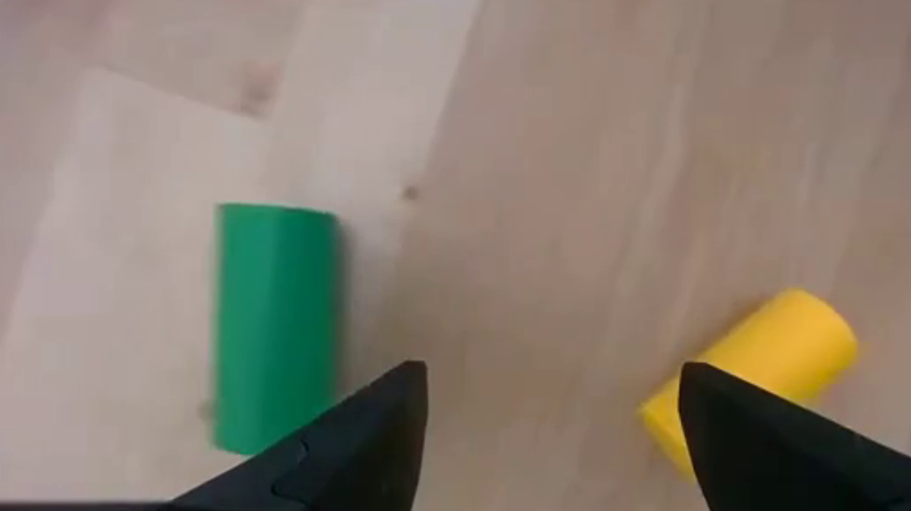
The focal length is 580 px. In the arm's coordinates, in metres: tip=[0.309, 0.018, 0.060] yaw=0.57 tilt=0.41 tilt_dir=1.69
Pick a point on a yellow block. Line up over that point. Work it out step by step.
Yellow block: pixel (788, 350)
Where the gripper would land: (493, 365)
Gap right in the picture: about 0.079 m
Gap up in the picture: about 0.005 m
Picture right, in the arm's axes = (cos(yaw), sin(yaw)) = (cos(0.57), sin(0.57)) = (0.842, 0.540)
Picture up, in the arm's axes = (-sin(yaw), cos(yaw)) = (-0.540, 0.842)
Move = gap right * picture right + gap up * picture up = 0.079 * (0.842, 0.540) + 0.005 * (-0.540, 0.842) = (0.064, 0.047) m
Goal = tip + move = (0.309, 0.018) + (0.064, 0.047) = (0.373, 0.065) m
Length of the move = sqrt(0.064^2 + 0.047^2) = 0.079 m
Already lined up (within 0.02 m)? 0.079 >= 0.02, so no
